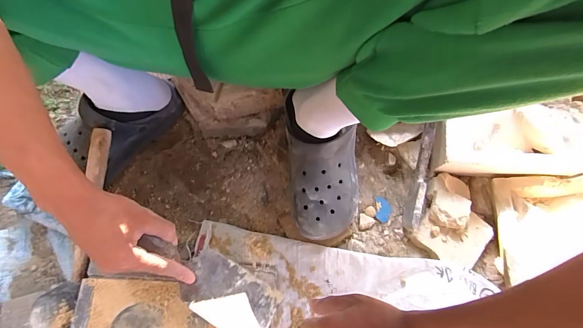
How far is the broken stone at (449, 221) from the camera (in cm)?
53.0
